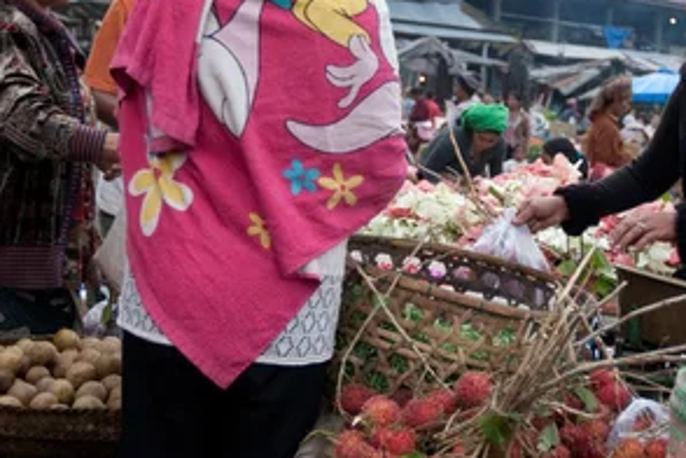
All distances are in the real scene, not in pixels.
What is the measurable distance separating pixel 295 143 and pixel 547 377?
2.09ft

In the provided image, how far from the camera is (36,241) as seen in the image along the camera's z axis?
349cm

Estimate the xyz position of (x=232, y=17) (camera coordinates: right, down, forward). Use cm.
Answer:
(-19, -37, 208)

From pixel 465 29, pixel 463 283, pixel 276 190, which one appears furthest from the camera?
pixel 465 29

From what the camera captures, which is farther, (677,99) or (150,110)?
(677,99)

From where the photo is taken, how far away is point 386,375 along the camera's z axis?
2.45 meters

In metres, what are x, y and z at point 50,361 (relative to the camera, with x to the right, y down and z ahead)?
(-0.75, 0.34, 3.12)

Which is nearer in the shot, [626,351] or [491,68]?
[626,351]

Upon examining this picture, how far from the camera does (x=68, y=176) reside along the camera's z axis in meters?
3.59

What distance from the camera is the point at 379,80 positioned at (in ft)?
6.97

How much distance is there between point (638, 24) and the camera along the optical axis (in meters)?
36.4

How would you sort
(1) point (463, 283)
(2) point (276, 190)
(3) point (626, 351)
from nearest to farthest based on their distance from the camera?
(2) point (276, 190), (1) point (463, 283), (3) point (626, 351)

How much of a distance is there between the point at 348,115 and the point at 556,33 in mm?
33132

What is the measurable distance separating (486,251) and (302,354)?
702 millimetres

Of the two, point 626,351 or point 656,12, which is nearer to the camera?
point 626,351

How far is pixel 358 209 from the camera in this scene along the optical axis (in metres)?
2.15

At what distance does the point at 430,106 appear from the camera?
17.1m

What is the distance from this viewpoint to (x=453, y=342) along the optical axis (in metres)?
2.39

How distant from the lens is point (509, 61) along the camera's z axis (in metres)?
30.2

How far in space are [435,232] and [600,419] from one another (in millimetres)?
1283

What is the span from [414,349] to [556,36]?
108 feet

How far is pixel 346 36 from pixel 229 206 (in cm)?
37

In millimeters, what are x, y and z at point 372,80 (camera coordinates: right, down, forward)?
(53, -267, 2114)
